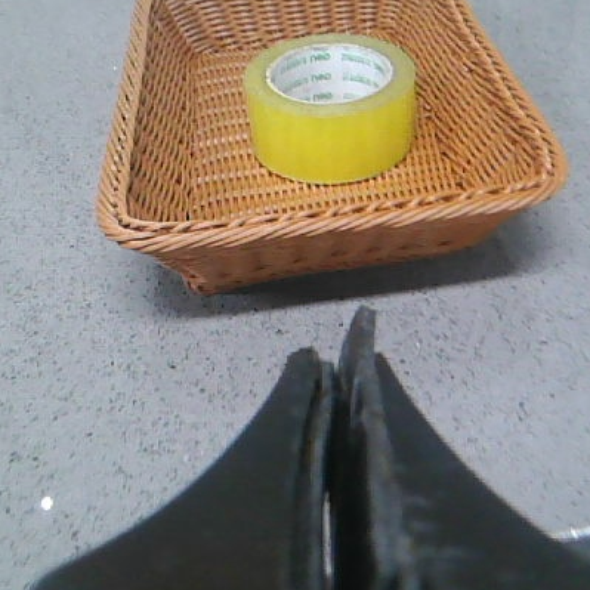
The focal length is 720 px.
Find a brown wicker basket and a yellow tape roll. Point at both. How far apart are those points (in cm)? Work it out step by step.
Brown wicker basket: pixel (187, 197), depth ≈ 46.0 cm
Yellow tape roll: pixel (329, 123), depth ≈ 42.7 cm
Offset across the image ≈ 10.0 cm
Depth offset = 46.0 - 42.7 = 3.3 cm
Distance = √(offset across the image² + depth offset²) = √(10.0² + 3.3²) = 10.5 cm
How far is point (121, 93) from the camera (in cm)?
45.4
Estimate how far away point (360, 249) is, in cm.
37.9
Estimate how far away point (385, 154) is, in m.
0.45
